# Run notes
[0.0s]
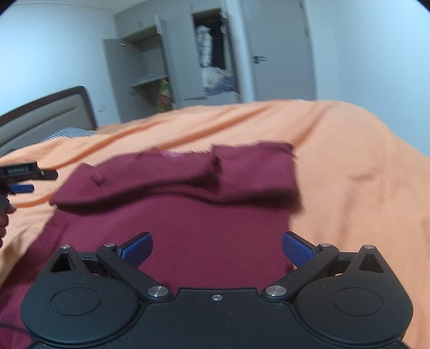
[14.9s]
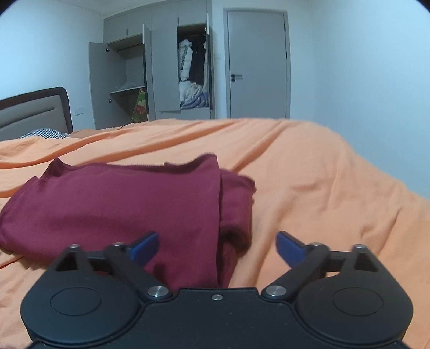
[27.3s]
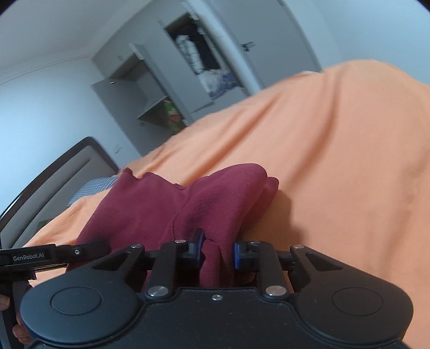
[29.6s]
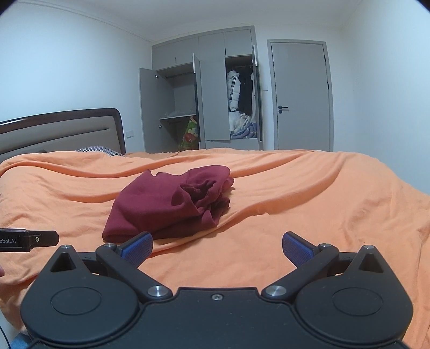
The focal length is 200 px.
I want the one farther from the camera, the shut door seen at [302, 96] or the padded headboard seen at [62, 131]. The farther one is the shut door.
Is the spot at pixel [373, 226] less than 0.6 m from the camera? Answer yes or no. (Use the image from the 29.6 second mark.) yes
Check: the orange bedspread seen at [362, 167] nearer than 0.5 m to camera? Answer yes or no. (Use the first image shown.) yes
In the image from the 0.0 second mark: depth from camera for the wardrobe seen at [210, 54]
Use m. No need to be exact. That's 2.4 m.
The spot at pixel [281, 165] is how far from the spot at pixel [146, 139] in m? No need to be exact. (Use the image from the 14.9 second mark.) roughly 0.4 m
